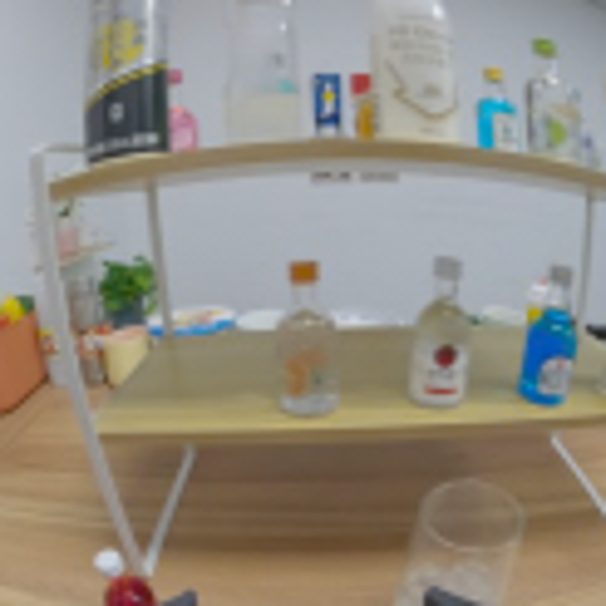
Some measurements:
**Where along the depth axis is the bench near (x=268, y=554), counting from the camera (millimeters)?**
About 336 mm.

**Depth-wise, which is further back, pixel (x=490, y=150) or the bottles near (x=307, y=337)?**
That would be the bottles near (x=307, y=337).

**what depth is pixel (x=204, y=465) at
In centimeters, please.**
Its depth is about 47.4 cm.

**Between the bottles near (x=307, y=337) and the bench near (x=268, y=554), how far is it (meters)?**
Around 0.219 m.

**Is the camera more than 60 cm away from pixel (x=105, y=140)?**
no

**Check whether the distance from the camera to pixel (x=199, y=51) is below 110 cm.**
no

